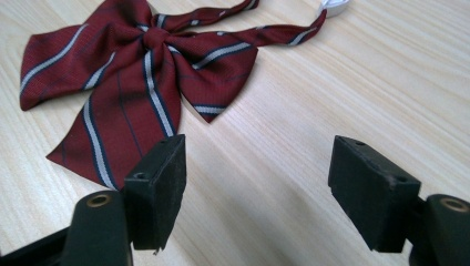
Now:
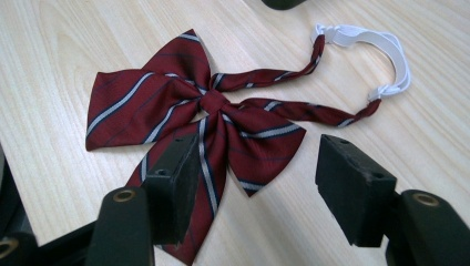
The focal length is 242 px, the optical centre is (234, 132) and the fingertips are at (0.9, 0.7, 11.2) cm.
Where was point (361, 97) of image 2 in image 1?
[308, 18]
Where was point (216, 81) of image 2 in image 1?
[159, 22]
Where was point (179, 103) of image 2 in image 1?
[122, 48]
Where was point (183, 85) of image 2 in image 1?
[123, 27]
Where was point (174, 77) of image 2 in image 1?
[114, 24]
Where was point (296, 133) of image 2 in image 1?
[248, 50]
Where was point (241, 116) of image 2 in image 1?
[187, 43]
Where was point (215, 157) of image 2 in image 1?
[165, 88]
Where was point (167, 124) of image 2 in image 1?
[109, 67]
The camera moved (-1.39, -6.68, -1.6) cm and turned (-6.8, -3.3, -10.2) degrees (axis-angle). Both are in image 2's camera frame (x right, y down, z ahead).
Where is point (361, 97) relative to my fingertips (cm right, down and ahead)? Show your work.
In image 1: (308, 18)
Lens distortion: small
Without the rotation = (308, 18) rotated by (6.8, 3.3, 10.2) degrees = (352, -4)
Parallax in y = -4 - 97 = -101 px
Pixels from centre = -4 - 132 = -136 px
Depth = (focal length * move down - pixels from centre * move ahead) / parallax = (242 * (-6.68) - (-136) * (-1.6)) / (-101) = (-1616.56 - 217.6) / (-101) = -1834.16 / (-101) = 18.2 cm
Right of the camera = (x - centre x) * depth / focal length = (361 - 234) * 18.2 / 242 = 9.6 cm
Down from the camera = (y - centre y) * depth / focal length = (97 - 132) * 18.2 / 242 = -2.6 cm
From the fingertips = (right, down, depth) - fingertips = (9.6, -2.6, 18.2) - (0.9, 0.7, 11.2) = (8.7, -3.3, 7.0) cm
Between the fingers? no
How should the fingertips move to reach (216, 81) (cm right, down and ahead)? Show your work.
In image 1: (159, 22)
Lens distortion: small
Without the rotation = (159, 22) rotated by (6.8, 3.3, 10.2) degrees = (194, -24)
Parallax in y = -24 - 81 = -105 px
Pixels from centre = -24 - 132 = -156 px
Depth = (focal length * move down - pixels from centre * move ahead) / parallax = (242 * (-6.68) - (-156) * (-1.6)) / (-105) = (-1616.56 - 249.6) / (-105) = -1866.16 / (-105) = 17.8 cm
Right of the camera = (x - centre x) * depth / focal length = (216 - 234) * 17.8 / 242 = -1.3 cm
Down from the camera = (y - centre y) * depth / focal length = (81 - 132) * 17.8 / 242 = -3.8 cm
From the fingertips = (right, down, depth) - fingertips = (-1.3, -3.8, 17.8) - (0.9, 0.7, 11.2) = (-2.2, -4.5, 6.6) cm
Between the fingers? no
